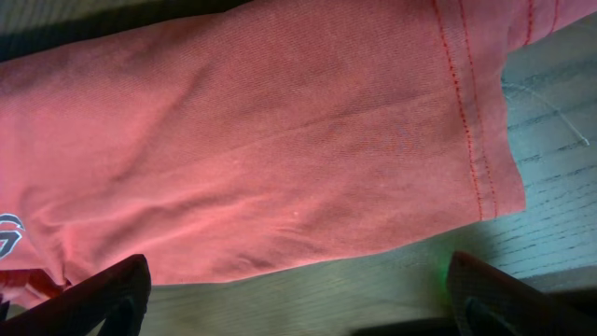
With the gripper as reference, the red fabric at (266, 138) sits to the left.
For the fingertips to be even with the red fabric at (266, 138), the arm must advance 0.06 meters.
